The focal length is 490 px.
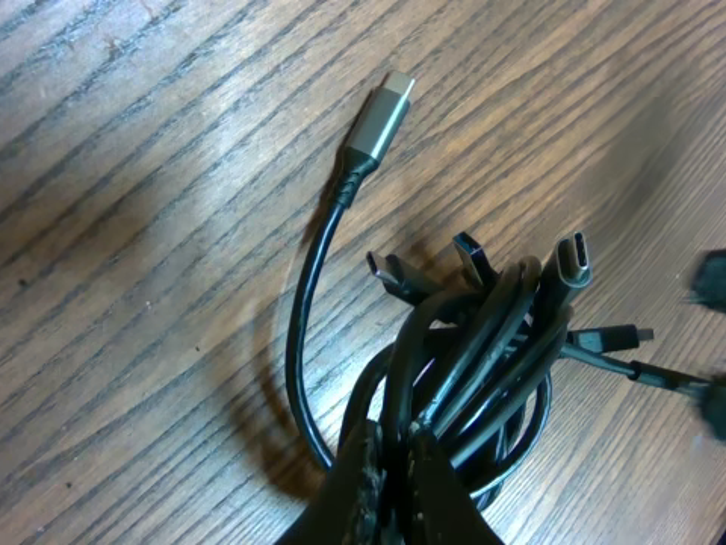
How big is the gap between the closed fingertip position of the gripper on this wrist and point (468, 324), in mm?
32

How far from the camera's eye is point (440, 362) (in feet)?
0.351

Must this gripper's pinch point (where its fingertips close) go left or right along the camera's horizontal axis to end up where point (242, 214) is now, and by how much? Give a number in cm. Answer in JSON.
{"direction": "left", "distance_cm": 3.9}

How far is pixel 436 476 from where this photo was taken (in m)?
0.070

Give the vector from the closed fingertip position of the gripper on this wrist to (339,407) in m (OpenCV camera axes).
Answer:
(-0.014, 0.011, 0.068)

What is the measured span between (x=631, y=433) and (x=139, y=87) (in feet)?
0.870

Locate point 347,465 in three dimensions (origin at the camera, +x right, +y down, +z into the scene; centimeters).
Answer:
(-0.2, 2.9, 7.4)

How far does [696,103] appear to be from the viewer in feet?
0.703

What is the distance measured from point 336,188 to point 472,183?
0.168ft

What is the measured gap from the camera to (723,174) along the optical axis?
23.6 cm

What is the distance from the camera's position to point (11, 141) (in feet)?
0.364

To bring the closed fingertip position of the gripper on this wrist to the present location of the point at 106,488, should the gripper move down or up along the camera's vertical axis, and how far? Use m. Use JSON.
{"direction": "down", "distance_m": 0.024}

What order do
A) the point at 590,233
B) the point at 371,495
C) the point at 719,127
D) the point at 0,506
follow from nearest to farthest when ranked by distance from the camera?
the point at 371,495 < the point at 0,506 < the point at 590,233 < the point at 719,127

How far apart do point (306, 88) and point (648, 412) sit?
0.238 meters

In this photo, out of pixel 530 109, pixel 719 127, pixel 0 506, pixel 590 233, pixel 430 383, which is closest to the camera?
pixel 430 383

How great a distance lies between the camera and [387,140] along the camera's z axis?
0.471 ft

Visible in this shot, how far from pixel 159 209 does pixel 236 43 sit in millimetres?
46

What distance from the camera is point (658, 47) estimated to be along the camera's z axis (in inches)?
7.68

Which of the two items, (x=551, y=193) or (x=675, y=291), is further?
(x=675, y=291)

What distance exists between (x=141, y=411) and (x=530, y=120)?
6.09 inches

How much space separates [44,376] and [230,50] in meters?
0.091

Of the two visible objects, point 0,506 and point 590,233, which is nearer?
point 0,506

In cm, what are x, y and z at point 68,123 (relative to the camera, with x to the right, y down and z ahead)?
(-6.6, -3.3, 11.5)

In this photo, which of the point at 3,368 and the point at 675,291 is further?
the point at 675,291

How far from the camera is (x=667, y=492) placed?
0.917 ft

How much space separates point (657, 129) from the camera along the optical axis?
0.206 meters

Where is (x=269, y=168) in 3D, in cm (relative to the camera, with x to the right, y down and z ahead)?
(-2.5, -2.8, 13.6)
